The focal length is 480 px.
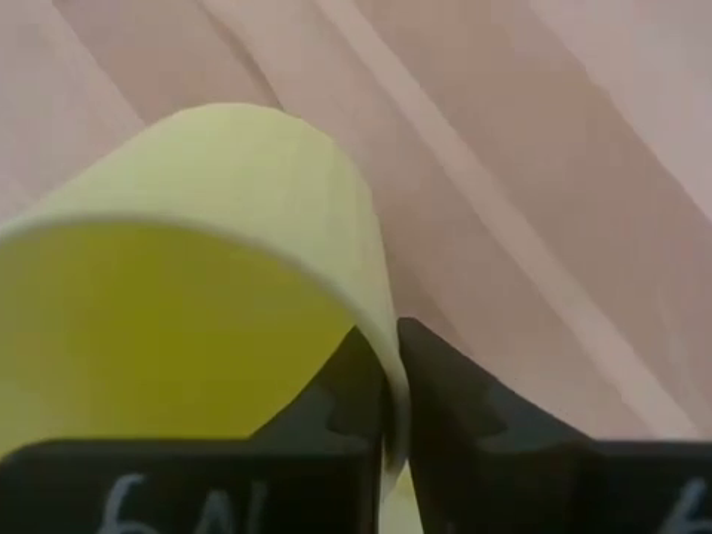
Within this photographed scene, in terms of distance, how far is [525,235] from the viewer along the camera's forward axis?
0.605 ft

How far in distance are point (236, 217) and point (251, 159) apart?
0.108 feet

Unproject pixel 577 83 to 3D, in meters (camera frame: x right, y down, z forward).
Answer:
(0.082, -0.067, 0.179)

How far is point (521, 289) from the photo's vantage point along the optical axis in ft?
0.610

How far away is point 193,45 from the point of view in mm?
201

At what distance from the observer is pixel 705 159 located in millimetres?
174

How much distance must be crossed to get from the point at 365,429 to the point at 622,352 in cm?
15.5

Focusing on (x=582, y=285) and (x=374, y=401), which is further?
(x=582, y=285)

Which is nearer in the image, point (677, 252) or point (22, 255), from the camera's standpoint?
point (22, 255)

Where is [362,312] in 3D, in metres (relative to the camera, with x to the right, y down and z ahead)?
(0.001, 0.007, 0.081)

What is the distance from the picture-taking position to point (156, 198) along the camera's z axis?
0.267ft

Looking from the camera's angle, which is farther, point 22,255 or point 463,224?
point 463,224

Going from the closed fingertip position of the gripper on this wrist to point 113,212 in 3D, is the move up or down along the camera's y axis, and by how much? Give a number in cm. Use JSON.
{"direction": "up", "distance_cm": 2.7}

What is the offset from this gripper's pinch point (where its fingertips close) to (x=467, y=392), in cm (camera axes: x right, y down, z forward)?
(0.8, 0.0, -3.7)

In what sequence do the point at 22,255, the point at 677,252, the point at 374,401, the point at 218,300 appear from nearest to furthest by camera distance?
1. the point at 374,401
2. the point at 22,255
3. the point at 218,300
4. the point at 677,252

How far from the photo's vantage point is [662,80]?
0.175m

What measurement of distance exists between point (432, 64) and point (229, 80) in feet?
0.271

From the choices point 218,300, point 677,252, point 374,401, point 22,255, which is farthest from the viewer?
point 677,252

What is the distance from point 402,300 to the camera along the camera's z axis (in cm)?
19.3

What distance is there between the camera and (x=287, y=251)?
0.080 m

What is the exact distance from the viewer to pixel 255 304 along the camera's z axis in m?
0.156

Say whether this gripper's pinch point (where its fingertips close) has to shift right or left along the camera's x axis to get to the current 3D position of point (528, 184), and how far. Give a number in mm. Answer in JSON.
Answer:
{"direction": "right", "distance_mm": 56}

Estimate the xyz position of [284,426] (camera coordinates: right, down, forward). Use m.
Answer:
(-0.009, 0.020, 0.061)

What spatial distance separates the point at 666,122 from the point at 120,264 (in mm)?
189

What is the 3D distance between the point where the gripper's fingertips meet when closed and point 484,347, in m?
0.090

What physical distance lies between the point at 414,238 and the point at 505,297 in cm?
4.1
